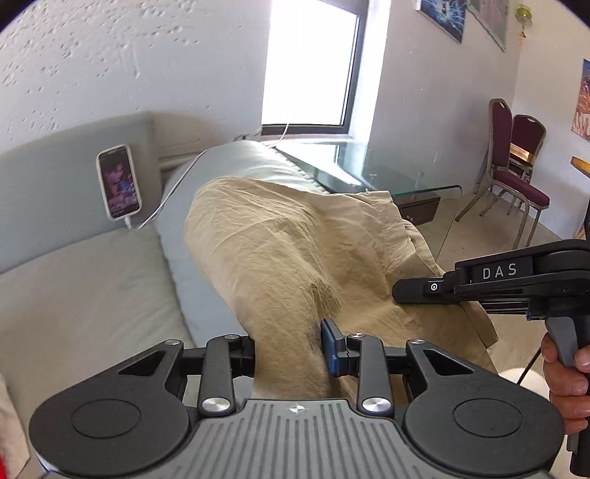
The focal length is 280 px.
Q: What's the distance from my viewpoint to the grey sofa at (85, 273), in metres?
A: 0.388 metres.
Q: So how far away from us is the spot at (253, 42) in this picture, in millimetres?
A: 615 millimetres.
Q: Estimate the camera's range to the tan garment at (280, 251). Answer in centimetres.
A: 15.9 centimetres.
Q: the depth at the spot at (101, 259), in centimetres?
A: 42.6 centimetres.
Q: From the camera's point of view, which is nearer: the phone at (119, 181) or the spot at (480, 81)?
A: The phone at (119, 181).
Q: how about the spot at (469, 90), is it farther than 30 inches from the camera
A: Yes.
